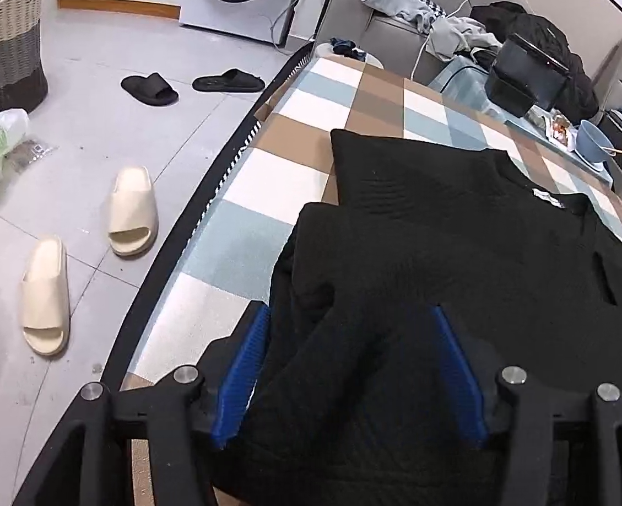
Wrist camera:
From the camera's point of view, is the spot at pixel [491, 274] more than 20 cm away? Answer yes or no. Yes.
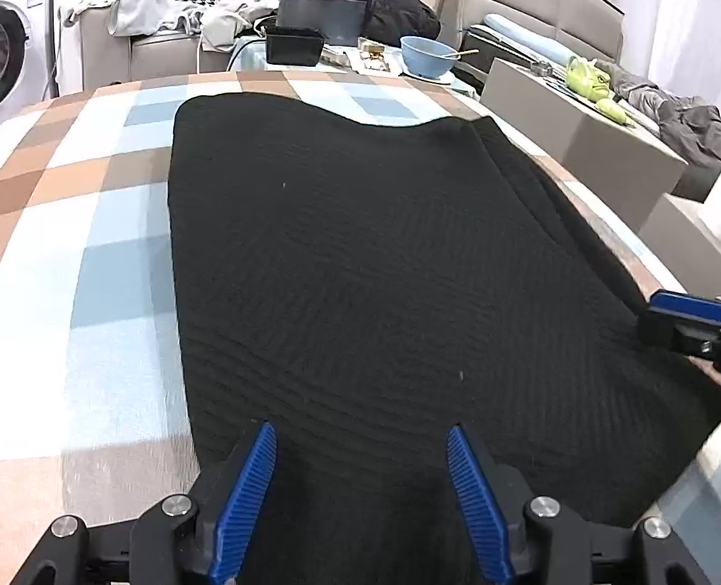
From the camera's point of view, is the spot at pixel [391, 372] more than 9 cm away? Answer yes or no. Yes.
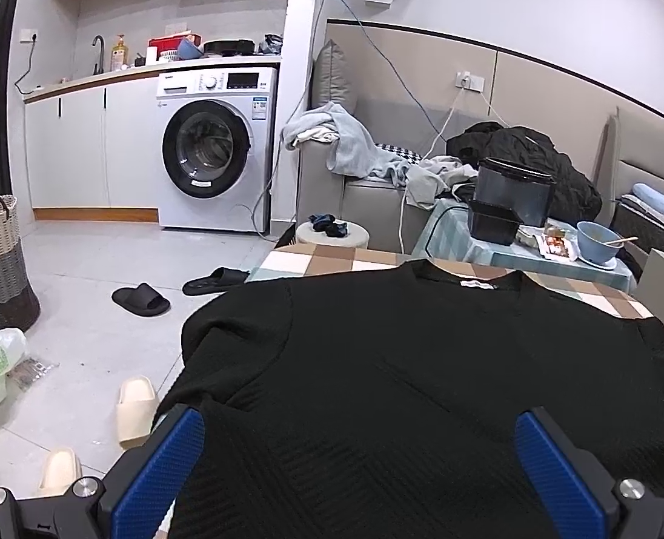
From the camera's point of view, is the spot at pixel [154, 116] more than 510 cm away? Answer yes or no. No.
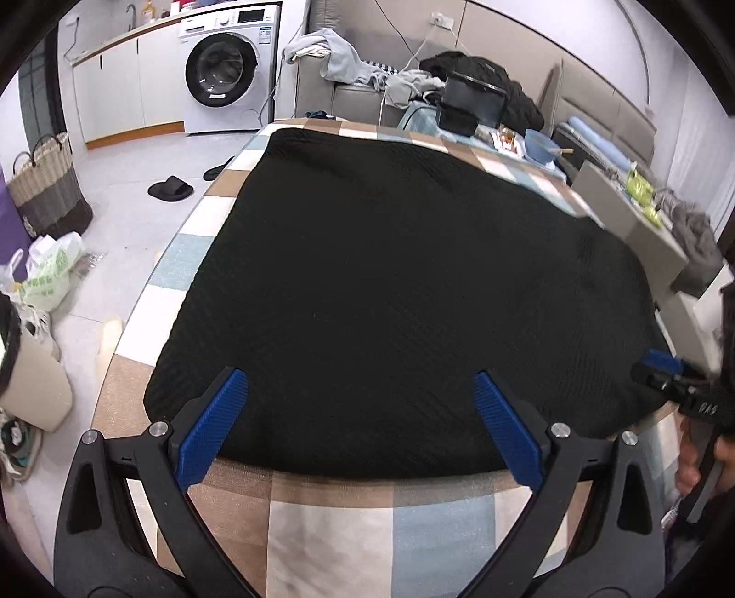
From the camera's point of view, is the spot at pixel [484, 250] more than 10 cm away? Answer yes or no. Yes.
